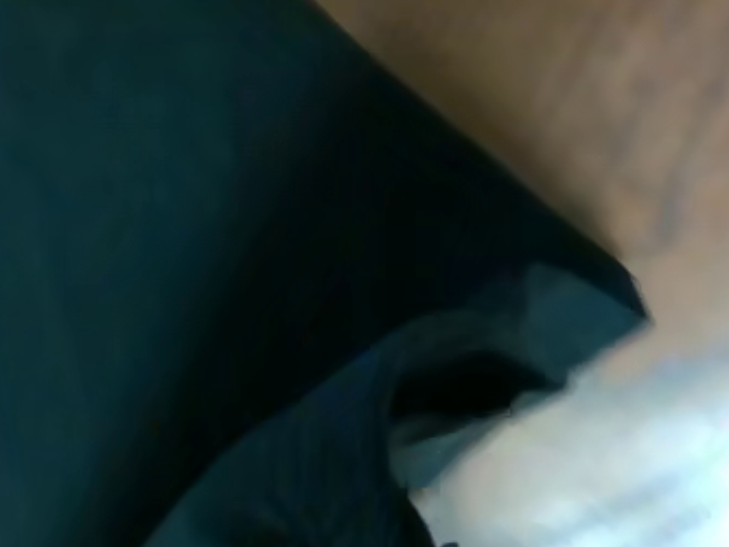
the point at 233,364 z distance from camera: 26.2cm
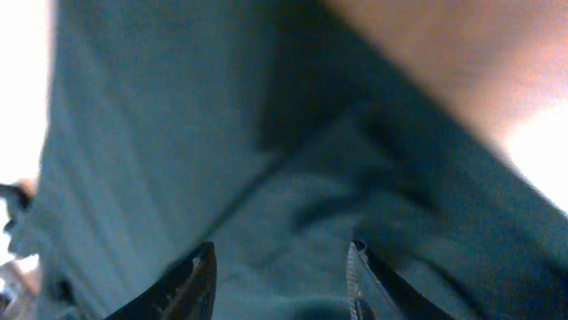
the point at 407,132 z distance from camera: 9.3cm
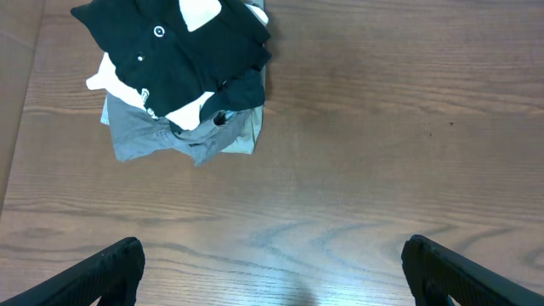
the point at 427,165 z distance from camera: 44.4cm
